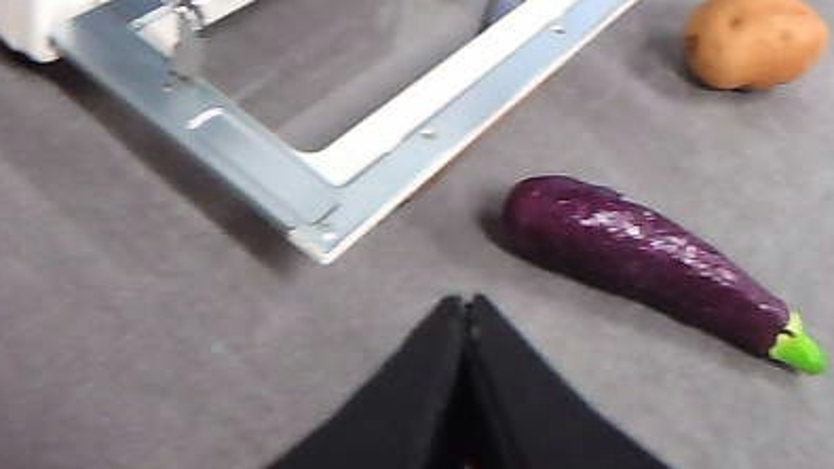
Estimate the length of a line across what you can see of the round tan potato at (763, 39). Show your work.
Actual size ≈ 8.9 cm
Endpoints: (683, 39), (828, 39)
Apparent size = 828 - 683 = 145 px
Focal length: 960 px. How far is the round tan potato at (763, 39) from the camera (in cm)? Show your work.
Depth = focal length × actual size / apparent size = 960 × 8.9 / 145 = 58.9 cm
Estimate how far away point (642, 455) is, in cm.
8.7
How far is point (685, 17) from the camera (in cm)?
64.8
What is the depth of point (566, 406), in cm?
9.7
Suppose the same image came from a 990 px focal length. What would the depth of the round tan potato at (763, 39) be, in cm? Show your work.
Depth = focal length × actual size / apparent size = 990 × 8.9 / 145 = 60.8 cm
